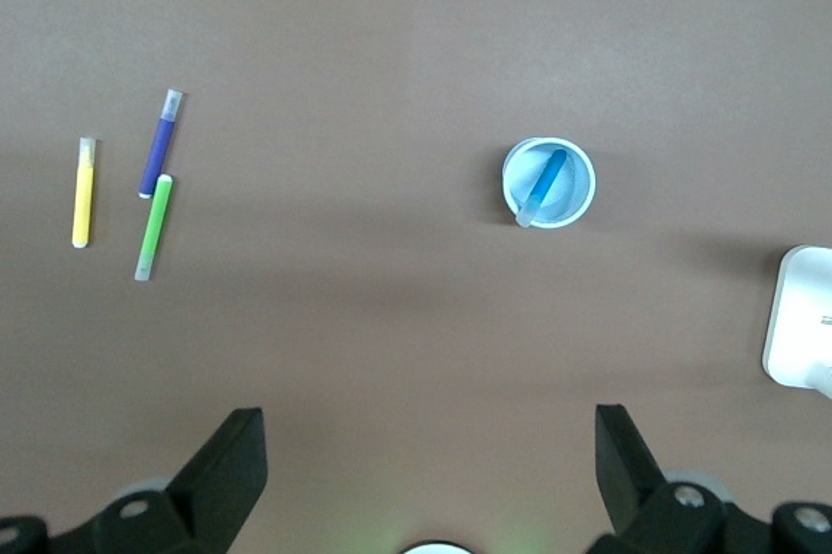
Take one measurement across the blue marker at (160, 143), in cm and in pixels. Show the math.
Physical size ~ 13.2 cm
Edges: (144, 198), (176, 90)
Apparent size = sqrt((176 - 144)**2 + (198 - 90)**2) = 113 px
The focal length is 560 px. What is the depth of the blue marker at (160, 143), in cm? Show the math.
Depth = focal length * physical size / apparent size = 560 * 13.2 / 113 = 65.4 cm
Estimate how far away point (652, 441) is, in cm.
68.9
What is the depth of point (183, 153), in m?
0.658
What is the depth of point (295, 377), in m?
0.693
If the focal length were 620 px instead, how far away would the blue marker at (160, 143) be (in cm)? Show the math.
Depth = focal length * physical size / apparent size = 620 * 13.2 / 113 = 72.4 cm
